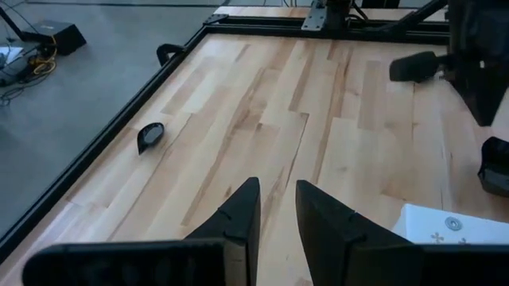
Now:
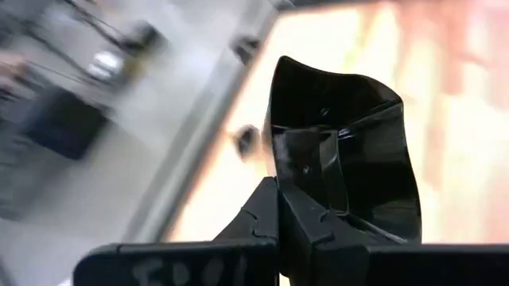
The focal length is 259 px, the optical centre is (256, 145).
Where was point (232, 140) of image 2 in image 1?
[137, 137]
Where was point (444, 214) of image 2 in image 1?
hidden
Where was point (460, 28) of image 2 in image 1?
[348, 70]
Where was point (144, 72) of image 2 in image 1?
[51, 74]
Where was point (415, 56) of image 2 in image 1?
[315, 84]
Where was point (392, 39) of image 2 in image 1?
[299, 69]
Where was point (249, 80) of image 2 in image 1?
[166, 84]
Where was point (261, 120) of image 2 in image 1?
[171, 119]
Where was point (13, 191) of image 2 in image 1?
out of view
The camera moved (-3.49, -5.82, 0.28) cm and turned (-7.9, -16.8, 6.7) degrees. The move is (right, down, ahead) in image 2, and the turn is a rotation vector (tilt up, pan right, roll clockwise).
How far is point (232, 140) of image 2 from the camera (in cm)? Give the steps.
Match in image 1: (137, 137)
Lens distortion: small
Without the rotation = (137, 137) rotated by (7.9, 16.8, -6.7) degrees = (217, 112)
Disparity in y = 112 - 140 = -28 px
Pixels from centre = 112 - 145 = -33 px
Depth = (focal length * move down - pixels from centre * move ahead) / disparity = (259 * (-5.82) - (-33) * 0.28) / (-28) = (-1507.38 - (-9.24)) / (-28) = -1498.14 / (-28) = 53.5 cm
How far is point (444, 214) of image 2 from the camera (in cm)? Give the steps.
Match in image 1: hidden, so can't triangulate
Estimated depth ~ 32.1 cm
